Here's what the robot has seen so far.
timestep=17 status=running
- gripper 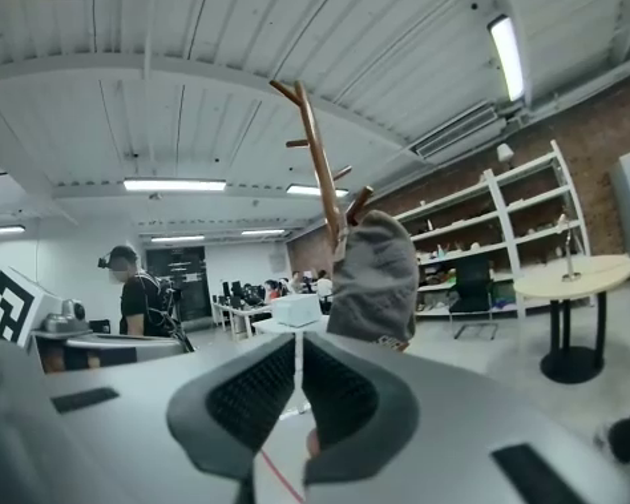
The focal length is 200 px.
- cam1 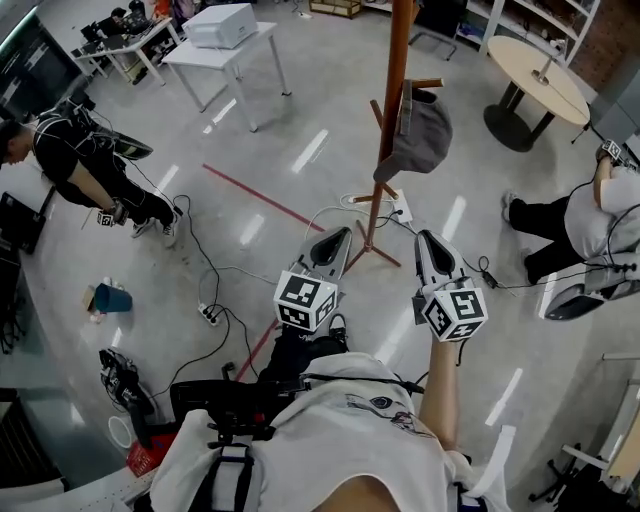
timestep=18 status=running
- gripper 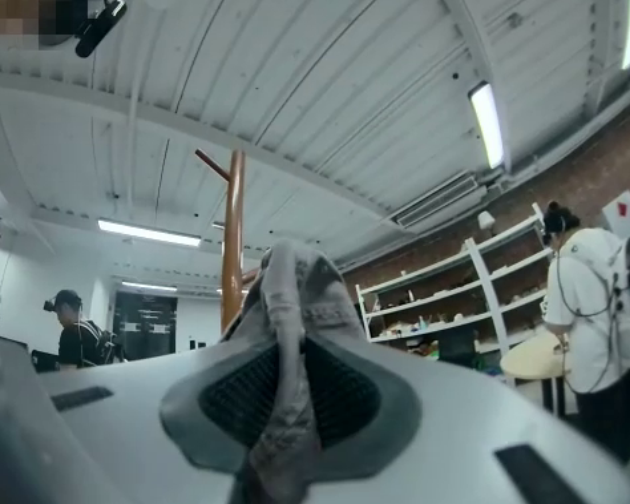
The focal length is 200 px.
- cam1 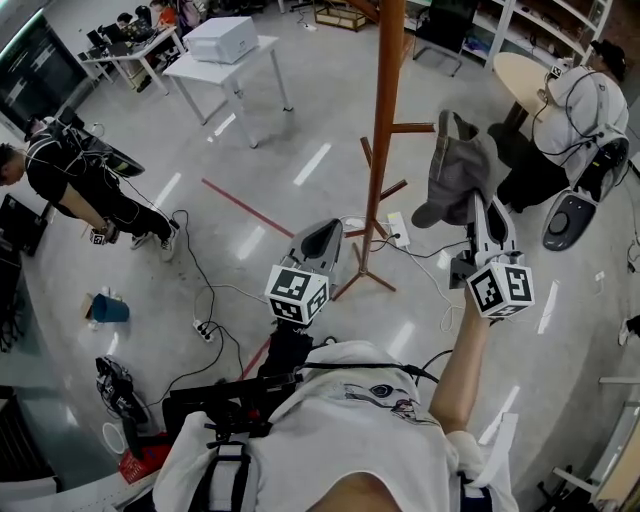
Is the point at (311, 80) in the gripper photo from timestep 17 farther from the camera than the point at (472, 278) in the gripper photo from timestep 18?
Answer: No
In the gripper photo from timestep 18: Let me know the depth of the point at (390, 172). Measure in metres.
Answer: 2.176 metres
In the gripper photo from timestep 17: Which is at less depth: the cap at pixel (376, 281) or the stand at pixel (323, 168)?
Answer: The cap
